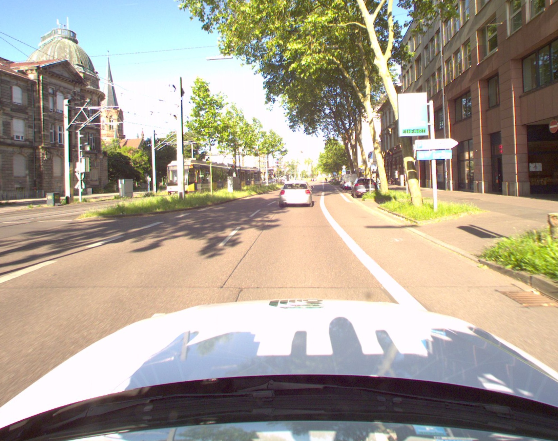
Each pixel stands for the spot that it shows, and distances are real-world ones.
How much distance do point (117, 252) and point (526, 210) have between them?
12793mm

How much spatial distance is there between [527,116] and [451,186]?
34.8 feet

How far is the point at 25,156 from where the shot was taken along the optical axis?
43.1 m

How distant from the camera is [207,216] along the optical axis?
44.5 ft

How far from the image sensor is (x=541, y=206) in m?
12.3

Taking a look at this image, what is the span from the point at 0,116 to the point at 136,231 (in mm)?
43202

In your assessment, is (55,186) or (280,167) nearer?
(55,186)

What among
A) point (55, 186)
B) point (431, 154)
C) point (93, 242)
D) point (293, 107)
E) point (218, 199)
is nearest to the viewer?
point (93, 242)

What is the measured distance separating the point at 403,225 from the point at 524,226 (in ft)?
14.0

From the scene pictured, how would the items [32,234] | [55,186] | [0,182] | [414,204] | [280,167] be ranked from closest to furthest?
[32,234]
[414,204]
[0,182]
[55,186]
[280,167]

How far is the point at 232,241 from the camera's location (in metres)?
8.08

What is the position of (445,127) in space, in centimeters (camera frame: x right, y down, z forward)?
(1411, -773, 2652)

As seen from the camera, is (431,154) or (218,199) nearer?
(218,199)

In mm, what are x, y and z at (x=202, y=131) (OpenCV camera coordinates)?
(-5319, -6144, 22496)

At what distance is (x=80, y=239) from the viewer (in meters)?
8.94

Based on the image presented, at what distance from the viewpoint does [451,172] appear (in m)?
26.0

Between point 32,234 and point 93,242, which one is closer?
point 93,242

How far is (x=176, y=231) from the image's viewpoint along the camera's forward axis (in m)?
9.78

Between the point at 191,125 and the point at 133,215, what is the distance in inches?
407

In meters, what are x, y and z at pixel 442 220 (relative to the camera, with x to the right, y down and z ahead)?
(5.29, -0.02, 10.51)

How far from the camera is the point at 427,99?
3073 centimetres

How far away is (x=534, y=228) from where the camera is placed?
6.02 m

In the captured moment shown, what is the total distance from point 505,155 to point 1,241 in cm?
2214
